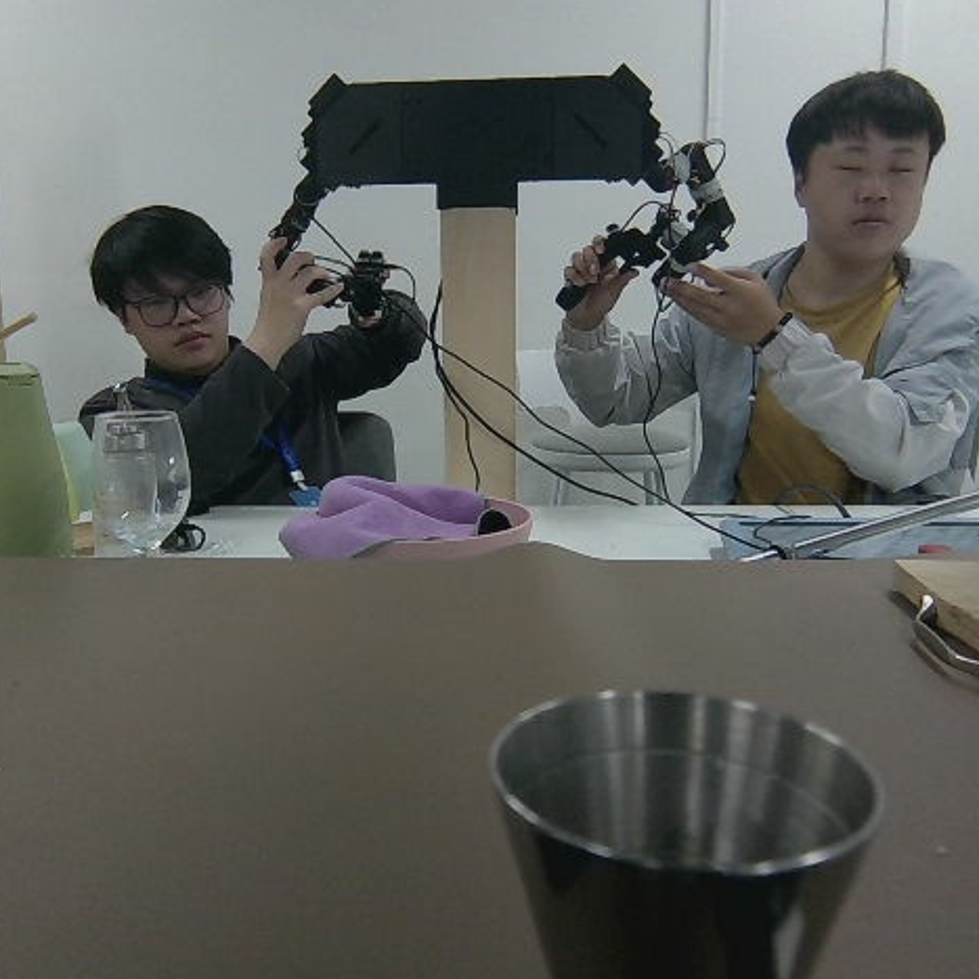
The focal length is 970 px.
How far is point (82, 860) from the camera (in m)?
0.312
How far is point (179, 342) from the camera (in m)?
1.458
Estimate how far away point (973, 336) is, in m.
1.358
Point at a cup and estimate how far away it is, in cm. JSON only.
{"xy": [688, 831], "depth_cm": 13.8}
